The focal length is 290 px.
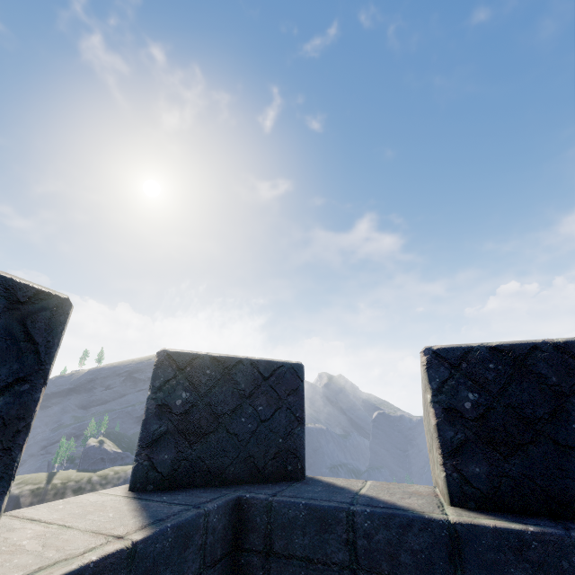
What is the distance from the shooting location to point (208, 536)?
1.60 meters

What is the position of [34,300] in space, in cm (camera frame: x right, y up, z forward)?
(-106, -5, 121)

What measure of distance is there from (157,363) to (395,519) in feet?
6.30

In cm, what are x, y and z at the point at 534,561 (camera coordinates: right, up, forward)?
(117, -130, 136)

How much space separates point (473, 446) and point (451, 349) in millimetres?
615

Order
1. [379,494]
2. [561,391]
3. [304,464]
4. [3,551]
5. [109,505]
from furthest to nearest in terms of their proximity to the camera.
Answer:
[304,464], [379,494], [561,391], [109,505], [3,551]

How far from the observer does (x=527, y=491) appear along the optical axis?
166 cm

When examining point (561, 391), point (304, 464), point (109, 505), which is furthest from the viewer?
point (304, 464)

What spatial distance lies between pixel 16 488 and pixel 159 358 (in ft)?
395

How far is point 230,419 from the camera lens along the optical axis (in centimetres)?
237

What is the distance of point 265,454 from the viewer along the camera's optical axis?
2383 millimetres

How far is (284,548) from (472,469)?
4.08 ft

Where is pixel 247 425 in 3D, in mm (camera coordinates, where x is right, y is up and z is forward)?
(-335, -1154, 2406)

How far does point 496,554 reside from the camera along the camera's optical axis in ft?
4.64

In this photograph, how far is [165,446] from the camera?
212cm

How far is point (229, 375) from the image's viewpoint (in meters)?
2.50

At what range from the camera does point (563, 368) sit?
1817mm

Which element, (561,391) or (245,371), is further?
(245,371)

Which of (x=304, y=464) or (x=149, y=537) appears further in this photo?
(x=304, y=464)

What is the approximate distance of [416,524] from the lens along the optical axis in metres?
1.56

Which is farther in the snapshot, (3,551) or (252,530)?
(252,530)

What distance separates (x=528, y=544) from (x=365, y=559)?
0.80 m

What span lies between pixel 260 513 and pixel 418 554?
927 millimetres
